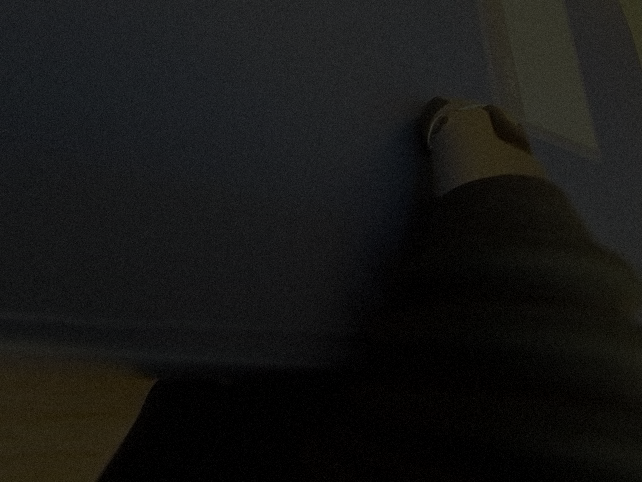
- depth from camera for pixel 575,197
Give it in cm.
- Roughly 14.2 cm.
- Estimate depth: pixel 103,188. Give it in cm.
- Roughly 7.2 cm.
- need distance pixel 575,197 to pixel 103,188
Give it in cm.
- Roughly 17.6 cm.
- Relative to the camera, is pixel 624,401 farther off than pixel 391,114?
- No.
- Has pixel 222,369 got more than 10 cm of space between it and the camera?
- No.
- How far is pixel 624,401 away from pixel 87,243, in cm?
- Roughly 10.9 cm.
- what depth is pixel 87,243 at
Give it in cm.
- Roughly 6.8 cm.
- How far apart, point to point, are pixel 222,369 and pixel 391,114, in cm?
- Roughly 9.4 cm.
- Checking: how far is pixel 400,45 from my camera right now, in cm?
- Roughly 12.5 cm.
